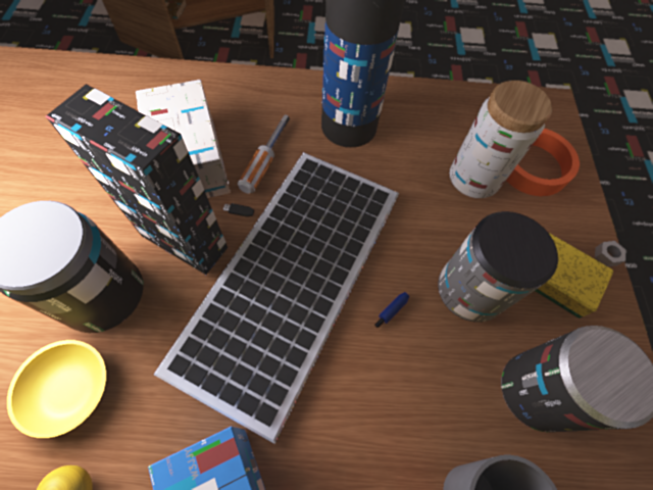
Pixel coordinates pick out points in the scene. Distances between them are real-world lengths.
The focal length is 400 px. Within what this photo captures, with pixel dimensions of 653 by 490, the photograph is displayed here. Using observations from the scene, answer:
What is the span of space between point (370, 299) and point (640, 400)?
23.4 centimetres

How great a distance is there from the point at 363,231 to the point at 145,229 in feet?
0.760

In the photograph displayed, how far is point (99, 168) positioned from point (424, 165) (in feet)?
1.207

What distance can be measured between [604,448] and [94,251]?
0.490 metres

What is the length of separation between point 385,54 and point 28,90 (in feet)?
1.606

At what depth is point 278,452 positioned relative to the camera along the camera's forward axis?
0.358 meters

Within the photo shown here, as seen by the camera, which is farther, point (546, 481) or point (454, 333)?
point (454, 333)

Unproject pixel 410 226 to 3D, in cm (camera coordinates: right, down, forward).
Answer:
(10.0, -2.2, 47.0)

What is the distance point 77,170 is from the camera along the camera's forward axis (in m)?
0.486

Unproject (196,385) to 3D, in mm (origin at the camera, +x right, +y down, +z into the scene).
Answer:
(-120, 129, 365)

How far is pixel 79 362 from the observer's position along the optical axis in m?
0.381

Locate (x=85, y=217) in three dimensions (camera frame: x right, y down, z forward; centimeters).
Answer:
(-20.8, -2.3, 34.0)

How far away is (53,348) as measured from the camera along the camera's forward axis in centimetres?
37.3

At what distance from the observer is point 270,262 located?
16.65 inches

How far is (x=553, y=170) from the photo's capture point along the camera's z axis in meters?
0.516

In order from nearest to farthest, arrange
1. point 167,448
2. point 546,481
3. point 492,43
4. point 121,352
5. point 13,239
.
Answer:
1. point 546,481
2. point 13,239
3. point 167,448
4. point 121,352
5. point 492,43

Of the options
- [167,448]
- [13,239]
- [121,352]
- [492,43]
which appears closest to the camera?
[13,239]

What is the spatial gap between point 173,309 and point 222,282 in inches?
2.30

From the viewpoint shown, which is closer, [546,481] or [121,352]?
[546,481]

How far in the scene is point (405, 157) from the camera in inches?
20.33

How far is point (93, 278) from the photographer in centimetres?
32.7

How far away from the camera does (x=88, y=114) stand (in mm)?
285
